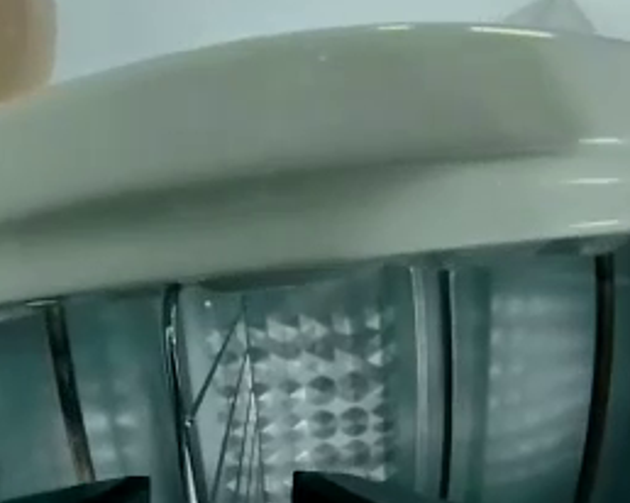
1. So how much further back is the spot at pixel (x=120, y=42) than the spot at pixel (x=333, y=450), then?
Just about 19.7 centimetres.
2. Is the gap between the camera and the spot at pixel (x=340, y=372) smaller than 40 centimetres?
Yes
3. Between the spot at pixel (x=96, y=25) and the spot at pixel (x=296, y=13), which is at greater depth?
I think the spot at pixel (x=296, y=13).
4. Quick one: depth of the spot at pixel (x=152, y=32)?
Roughly 49.9 centimetres from the viewpoint.
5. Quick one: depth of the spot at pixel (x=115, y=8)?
It's about 46.9 centimetres away.
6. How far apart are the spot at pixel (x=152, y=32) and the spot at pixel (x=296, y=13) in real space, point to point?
Around 22.9 centimetres, point to point.
